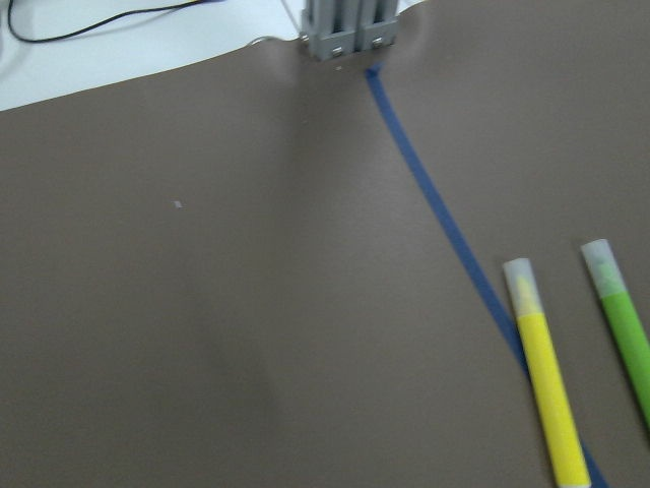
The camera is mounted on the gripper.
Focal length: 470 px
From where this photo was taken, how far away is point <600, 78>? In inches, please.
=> 14.8 in.
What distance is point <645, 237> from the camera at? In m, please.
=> 0.312 m.
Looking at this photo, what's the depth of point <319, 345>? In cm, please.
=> 27.0 cm.
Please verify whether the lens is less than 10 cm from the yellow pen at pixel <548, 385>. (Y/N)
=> N.
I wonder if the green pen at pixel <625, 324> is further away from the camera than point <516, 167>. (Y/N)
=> N.
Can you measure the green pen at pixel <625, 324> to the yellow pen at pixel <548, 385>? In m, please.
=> 0.064 m.
